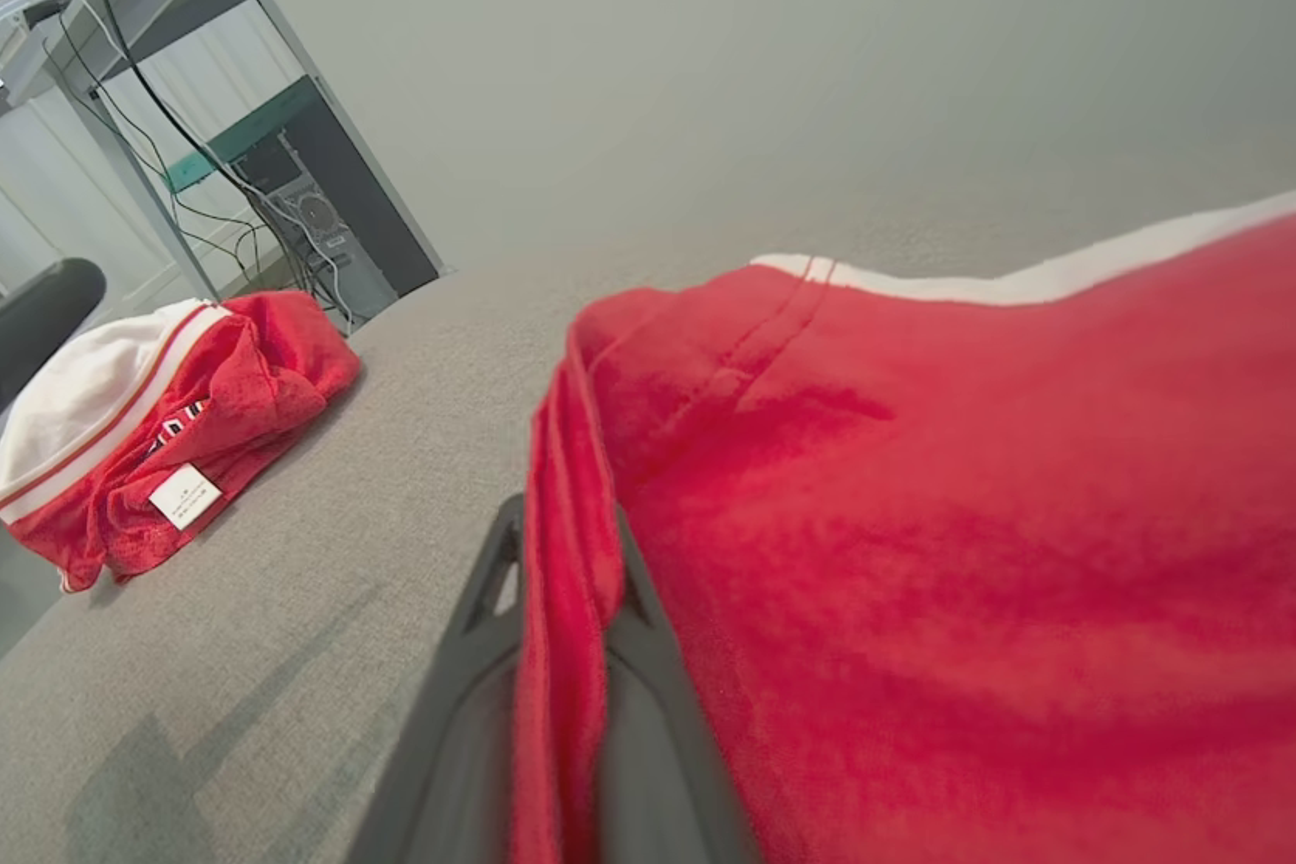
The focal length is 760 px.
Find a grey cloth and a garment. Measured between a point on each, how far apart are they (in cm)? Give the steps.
Grey cloth: pixel (152, 768), depth ≈ 25.5 cm
Garment: pixel (186, 386), depth ≈ 41.7 cm
Gap in the image plane ≈ 15.6 cm
Depth gap = 41.7 - 25.5 = 16.2 cm
Distance = √(gap in the image plane² + depth gap²) = √(15.6² + 16.2²) = 22.5 cm
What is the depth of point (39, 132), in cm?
223.1
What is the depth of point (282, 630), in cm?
27.0
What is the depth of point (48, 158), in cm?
225.2
